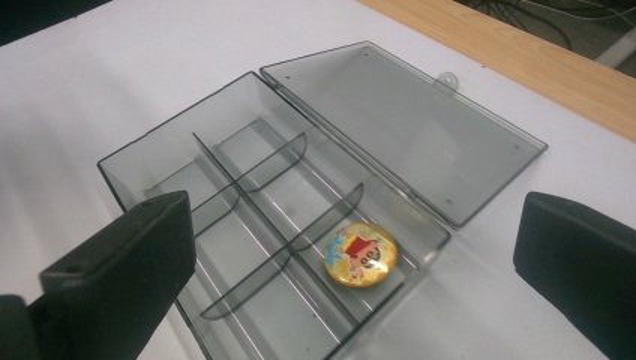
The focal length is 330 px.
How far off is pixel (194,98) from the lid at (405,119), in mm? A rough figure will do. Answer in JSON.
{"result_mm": 191}
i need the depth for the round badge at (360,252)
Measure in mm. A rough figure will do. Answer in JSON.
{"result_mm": 194}
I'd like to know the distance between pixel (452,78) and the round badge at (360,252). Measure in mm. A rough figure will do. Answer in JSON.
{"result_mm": 184}
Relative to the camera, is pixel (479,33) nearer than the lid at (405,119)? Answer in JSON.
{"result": false}
